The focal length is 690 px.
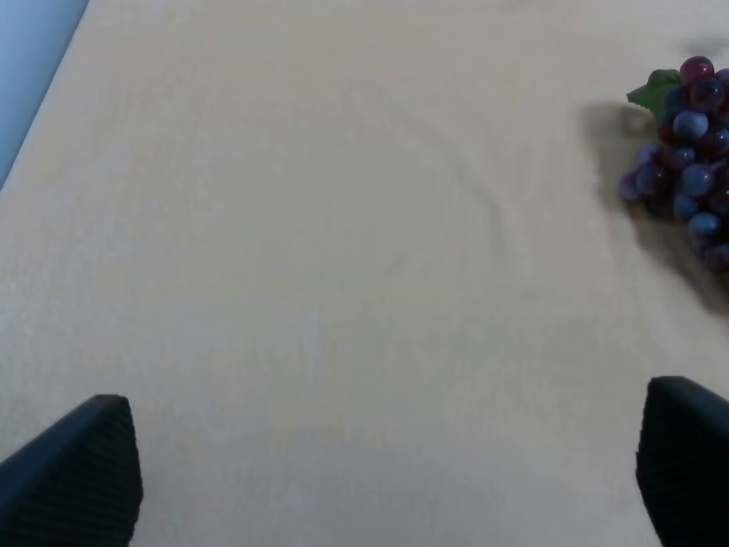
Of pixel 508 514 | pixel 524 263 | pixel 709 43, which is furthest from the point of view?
pixel 709 43

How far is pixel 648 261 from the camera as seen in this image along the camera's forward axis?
1.404 feet

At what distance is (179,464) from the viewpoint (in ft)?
1.20

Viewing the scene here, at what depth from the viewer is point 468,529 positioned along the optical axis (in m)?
0.35

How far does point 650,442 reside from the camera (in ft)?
0.38

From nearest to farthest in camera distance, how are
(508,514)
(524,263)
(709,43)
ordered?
(508,514) < (524,263) < (709,43)

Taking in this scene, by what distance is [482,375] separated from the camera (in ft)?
1.28

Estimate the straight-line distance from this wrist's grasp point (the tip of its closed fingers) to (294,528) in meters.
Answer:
0.25

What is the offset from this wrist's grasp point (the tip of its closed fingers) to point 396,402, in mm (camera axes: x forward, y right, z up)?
(262, 12, -42)

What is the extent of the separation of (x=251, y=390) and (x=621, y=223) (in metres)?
0.25

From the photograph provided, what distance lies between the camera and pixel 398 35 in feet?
1.76

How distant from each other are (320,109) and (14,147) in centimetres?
21.1

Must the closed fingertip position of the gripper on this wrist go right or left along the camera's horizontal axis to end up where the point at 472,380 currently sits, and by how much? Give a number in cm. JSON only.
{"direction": "right", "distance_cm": 5.5}

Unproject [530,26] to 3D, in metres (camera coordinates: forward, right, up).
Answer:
(0.539, 0.125, 0.191)

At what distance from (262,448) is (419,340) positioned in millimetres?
106

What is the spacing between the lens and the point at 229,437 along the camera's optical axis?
372 mm

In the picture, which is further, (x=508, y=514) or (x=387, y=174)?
(x=387, y=174)

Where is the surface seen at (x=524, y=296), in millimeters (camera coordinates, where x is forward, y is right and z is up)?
(416, 94, -13)

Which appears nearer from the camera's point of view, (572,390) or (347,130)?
(572,390)

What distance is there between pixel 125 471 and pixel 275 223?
33.6cm

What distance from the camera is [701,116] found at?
1.342 feet

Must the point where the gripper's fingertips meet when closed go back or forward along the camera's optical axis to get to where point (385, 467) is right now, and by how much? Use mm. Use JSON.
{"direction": "forward", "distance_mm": 243}

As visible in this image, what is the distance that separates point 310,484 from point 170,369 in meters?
0.10

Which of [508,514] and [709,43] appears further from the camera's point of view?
[709,43]

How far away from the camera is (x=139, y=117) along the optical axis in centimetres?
49.1

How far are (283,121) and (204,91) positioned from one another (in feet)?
0.21

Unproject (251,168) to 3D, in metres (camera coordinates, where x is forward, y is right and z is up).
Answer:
(0.468, -0.078, 0.072)
